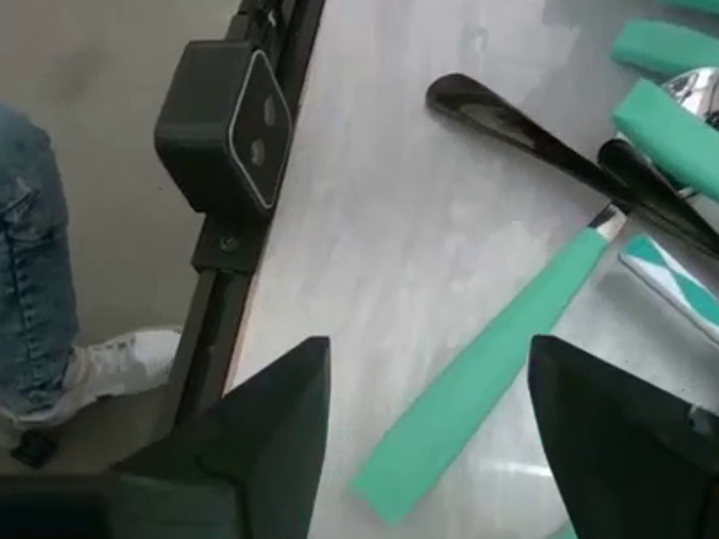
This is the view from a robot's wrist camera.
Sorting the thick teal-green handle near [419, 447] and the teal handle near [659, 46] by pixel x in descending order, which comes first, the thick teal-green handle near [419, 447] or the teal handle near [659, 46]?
the teal handle
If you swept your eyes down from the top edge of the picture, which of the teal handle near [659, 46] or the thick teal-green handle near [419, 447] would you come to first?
the teal handle
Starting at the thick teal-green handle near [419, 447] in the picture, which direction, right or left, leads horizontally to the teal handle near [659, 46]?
right
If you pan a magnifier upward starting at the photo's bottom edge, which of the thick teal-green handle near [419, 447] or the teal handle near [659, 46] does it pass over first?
the thick teal-green handle
